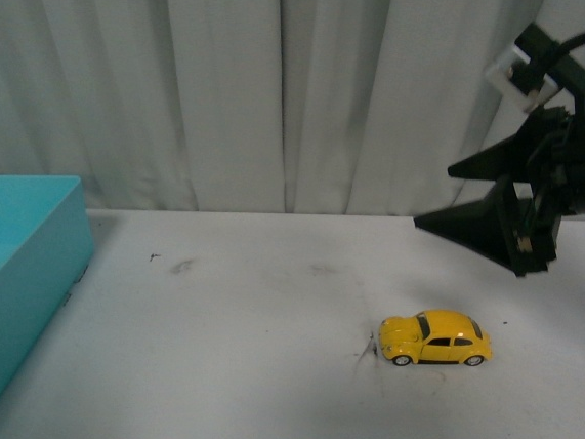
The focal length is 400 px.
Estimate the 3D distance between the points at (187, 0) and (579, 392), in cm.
53.3
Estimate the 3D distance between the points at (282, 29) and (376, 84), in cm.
12.1
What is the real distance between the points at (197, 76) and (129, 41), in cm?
8.1
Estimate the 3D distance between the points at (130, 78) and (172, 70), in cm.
5.0
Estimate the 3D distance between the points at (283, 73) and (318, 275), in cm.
24.3
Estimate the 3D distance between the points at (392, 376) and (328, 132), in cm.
29.1
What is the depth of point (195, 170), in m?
0.539
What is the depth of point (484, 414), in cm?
34.8
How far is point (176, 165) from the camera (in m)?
0.538
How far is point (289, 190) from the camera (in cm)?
56.7
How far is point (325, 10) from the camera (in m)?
0.403
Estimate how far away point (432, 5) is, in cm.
39.7
